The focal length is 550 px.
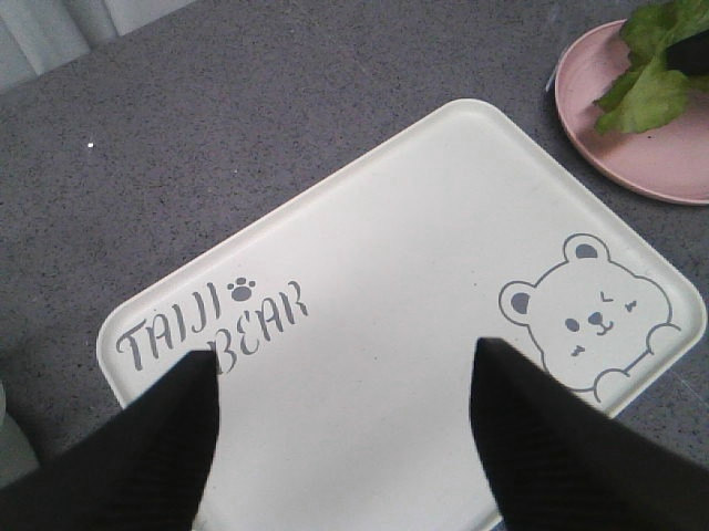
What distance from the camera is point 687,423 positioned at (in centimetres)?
37.5

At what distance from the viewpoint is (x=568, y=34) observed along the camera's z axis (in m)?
0.536

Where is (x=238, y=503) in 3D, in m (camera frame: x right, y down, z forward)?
(-0.065, 0.167, 0.351)

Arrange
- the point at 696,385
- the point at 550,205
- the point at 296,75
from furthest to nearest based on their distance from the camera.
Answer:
the point at 296,75 > the point at 550,205 > the point at 696,385

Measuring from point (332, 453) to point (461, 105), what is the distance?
0.310 meters

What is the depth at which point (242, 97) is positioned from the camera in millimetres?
509

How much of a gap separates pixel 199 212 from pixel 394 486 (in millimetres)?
255

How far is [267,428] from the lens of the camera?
0.371 meters

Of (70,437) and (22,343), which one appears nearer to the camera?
(70,437)

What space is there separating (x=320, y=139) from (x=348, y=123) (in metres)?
0.031

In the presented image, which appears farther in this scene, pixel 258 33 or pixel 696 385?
pixel 258 33

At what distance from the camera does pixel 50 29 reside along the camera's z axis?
49.3cm

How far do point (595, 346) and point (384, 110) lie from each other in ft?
0.866

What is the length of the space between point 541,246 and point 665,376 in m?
0.124

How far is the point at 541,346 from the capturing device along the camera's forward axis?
1.300 feet

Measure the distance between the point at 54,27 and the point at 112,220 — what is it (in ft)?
0.637

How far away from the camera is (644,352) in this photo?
1.291 feet

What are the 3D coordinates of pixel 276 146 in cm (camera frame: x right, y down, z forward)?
(-5.7, -8.4, 48.3)

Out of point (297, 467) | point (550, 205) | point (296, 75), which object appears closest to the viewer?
point (297, 467)

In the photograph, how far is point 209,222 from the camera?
17.59 inches

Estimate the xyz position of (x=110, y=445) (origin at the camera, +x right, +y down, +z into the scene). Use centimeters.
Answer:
(-3.2, 2.9, 7.8)

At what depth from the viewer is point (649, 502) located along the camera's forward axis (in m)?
0.062
